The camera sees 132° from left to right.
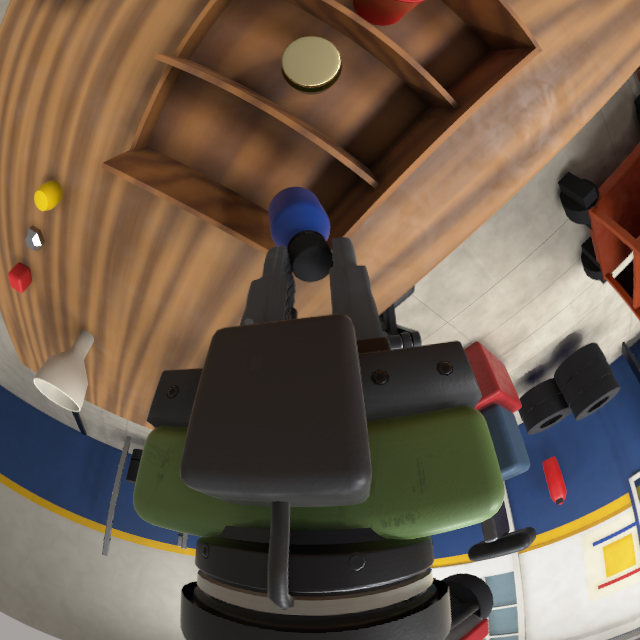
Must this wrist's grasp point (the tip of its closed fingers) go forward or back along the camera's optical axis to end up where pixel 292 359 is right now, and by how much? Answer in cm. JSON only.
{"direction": "back", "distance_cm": 10.5}

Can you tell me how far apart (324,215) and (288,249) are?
3.7 centimetres

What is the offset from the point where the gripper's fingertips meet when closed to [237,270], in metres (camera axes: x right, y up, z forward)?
(-0.100, 0.030, 0.182)

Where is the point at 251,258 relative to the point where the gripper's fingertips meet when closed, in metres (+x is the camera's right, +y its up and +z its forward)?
(-0.079, 0.042, 0.171)

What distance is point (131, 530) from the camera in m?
3.169

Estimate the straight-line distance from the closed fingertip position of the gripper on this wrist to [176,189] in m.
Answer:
0.149

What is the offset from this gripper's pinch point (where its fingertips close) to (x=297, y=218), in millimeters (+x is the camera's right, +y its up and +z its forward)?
(-9, 28, 4)

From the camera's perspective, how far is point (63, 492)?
271.1 centimetres

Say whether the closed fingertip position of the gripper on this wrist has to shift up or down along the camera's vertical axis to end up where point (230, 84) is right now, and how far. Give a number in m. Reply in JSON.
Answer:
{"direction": "up", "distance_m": 0.140}

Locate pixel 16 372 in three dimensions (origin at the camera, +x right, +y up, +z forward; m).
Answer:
(-4.455, -0.771, 2.242)

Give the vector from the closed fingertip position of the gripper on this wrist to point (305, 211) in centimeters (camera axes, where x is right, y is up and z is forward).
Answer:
(-0.5, 3.4, 0.6)

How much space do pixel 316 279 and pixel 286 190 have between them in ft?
0.255

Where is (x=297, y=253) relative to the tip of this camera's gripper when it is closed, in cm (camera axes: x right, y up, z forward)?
(-0.7, 0.2, -1.3)

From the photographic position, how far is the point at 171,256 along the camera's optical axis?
1.036ft

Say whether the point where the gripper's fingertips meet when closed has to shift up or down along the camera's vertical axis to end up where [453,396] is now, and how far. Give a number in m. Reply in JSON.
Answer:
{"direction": "down", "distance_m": 0.052}

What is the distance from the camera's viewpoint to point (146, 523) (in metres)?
3.448

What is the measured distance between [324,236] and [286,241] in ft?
0.078

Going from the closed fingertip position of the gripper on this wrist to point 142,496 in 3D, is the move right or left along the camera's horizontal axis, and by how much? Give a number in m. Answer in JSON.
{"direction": "left", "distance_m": 0.041}

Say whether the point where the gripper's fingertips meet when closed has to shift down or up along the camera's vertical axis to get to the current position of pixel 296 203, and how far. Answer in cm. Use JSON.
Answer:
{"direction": "up", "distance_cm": 4.0}

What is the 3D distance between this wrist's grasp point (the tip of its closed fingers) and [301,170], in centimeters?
14.6
